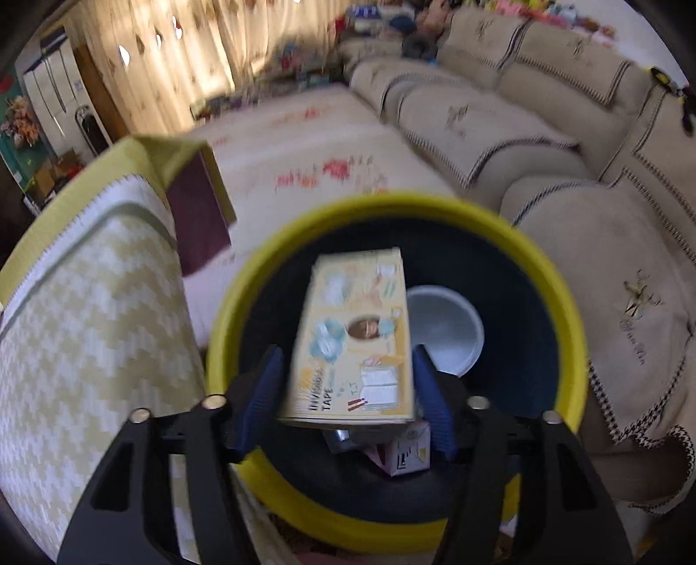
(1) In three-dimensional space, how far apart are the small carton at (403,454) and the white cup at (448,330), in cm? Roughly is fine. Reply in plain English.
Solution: Straight-line distance, the small carton at (403,454) to the white cup at (448,330): 11 centimetres.
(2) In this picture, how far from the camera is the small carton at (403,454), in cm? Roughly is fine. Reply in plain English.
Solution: The distance between the camera and the small carton at (403,454) comes out to 18 centimetres.
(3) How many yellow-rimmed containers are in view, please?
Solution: One
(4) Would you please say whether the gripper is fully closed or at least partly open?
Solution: At least partly open
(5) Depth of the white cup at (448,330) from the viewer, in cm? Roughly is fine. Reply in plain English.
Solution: The white cup at (448,330) lies at roughly 21 centimetres from the camera.
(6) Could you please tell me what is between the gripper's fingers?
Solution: A box labelled "Invisible Tape"
